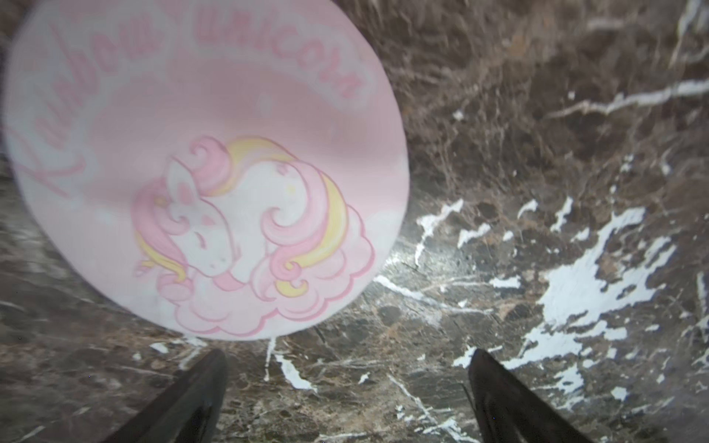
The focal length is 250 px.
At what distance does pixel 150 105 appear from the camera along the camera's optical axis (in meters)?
0.105

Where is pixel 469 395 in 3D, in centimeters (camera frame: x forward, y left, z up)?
(21.5, -10.4, -14.2)

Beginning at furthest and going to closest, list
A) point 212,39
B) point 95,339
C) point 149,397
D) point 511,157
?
point 149,397
point 95,339
point 511,157
point 212,39

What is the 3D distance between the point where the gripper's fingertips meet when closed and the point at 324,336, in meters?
0.079

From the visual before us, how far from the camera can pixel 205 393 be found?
8.2cm

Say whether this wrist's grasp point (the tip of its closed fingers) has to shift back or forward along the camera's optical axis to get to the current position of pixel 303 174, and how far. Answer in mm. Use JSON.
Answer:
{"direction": "forward", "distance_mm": 29}

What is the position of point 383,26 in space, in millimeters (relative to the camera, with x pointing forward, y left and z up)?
(103, -14, 76)

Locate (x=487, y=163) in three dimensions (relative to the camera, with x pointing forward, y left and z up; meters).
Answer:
(0.132, -0.074, 0.028)

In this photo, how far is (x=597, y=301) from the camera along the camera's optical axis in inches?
7.20

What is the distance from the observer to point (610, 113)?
0.127 m

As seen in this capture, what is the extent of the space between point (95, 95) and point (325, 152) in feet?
0.314

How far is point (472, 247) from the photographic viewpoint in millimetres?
152

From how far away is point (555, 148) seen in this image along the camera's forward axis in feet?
0.432

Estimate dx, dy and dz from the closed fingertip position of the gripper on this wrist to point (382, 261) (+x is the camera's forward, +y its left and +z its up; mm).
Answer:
(53, -20, 27)

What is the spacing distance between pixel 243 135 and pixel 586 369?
1.039 feet

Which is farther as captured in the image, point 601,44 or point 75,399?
point 75,399

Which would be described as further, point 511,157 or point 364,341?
point 364,341

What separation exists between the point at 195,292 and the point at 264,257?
0.150 feet

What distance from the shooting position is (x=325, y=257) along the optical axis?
0.144 meters

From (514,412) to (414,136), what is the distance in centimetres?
10.5

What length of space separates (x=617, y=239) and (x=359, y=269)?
0.170 metres

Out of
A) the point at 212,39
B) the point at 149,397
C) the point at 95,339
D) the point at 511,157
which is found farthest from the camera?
the point at 149,397

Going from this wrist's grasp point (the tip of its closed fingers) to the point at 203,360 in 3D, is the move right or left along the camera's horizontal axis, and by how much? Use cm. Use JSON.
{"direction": "left", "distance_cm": 5.0}

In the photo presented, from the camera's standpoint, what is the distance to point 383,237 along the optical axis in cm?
14.2

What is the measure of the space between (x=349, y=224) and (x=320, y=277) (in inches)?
1.42

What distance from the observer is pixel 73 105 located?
10.2 centimetres

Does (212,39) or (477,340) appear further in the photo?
(477,340)
